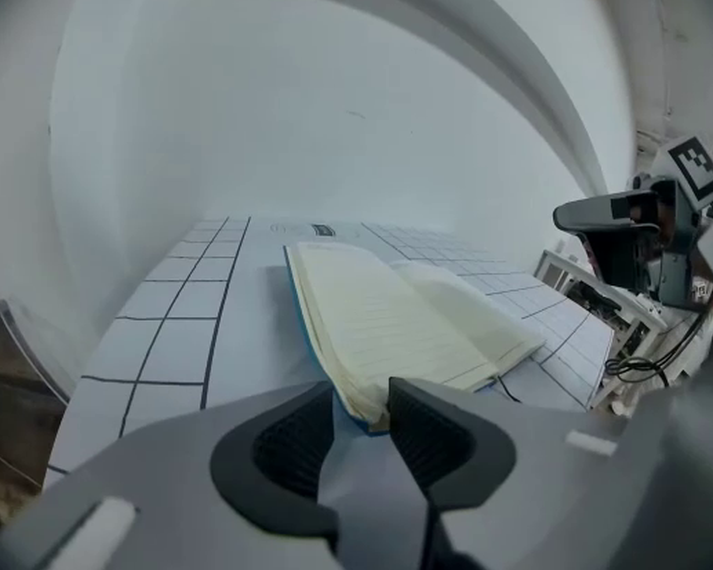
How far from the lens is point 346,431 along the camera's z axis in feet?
0.373

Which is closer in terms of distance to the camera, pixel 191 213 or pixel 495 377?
pixel 495 377

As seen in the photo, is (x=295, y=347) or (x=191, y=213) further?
(x=191, y=213)

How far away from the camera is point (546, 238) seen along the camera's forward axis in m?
1.087

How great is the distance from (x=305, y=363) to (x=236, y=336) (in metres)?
0.066

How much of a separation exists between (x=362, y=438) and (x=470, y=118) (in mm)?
831

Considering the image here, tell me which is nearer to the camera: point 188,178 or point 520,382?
point 520,382

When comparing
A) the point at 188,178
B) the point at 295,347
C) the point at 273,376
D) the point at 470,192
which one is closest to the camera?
the point at 273,376

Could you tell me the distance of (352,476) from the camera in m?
0.090

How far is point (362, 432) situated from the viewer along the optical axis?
0.375ft

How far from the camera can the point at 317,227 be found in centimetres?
48.0

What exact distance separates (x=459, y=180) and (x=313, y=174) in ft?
1.616

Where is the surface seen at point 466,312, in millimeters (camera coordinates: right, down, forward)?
(133, 34, 231)

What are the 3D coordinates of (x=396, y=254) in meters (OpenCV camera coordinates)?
(0.079, -0.060, 0.404)

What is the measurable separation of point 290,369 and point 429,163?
65.2cm

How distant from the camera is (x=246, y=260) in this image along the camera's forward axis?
28.4 centimetres

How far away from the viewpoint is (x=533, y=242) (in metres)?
1.027

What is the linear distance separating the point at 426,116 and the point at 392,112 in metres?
0.113

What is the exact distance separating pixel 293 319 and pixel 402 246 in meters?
0.335

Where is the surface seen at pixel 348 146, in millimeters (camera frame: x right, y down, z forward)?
(-23, -342, 460)

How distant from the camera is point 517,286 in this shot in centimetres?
38.0

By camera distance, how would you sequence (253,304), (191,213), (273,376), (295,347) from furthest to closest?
(191,213) → (253,304) → (295,347) → (273,376)

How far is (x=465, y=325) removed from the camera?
215mm
